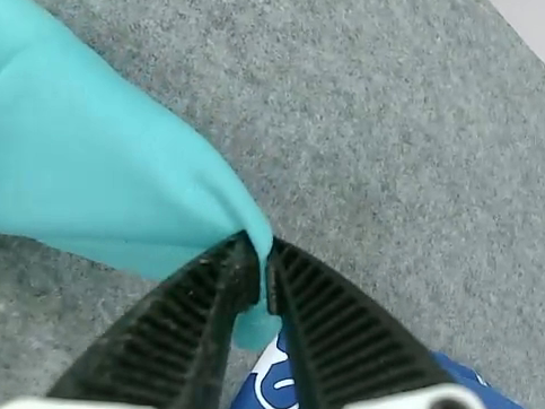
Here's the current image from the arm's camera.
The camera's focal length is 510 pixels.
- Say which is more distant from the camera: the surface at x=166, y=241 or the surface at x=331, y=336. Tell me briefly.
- The surface at x=166, y=241 is more distant.
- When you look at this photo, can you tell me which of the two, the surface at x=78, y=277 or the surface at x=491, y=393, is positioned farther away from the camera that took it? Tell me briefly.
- The surface at x=491, y=393, it's more distant.
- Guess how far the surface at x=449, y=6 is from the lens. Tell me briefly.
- Approximately 351 millimeters.
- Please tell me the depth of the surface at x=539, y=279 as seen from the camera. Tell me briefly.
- I'd estimate 397 millimeters.
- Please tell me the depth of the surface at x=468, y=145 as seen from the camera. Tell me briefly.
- Estimated at 356 millimeters.
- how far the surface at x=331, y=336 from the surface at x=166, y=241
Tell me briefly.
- About 73 millimeters apart.
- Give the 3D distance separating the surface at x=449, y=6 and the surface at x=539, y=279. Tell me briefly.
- My estimate is 220 millimeters.
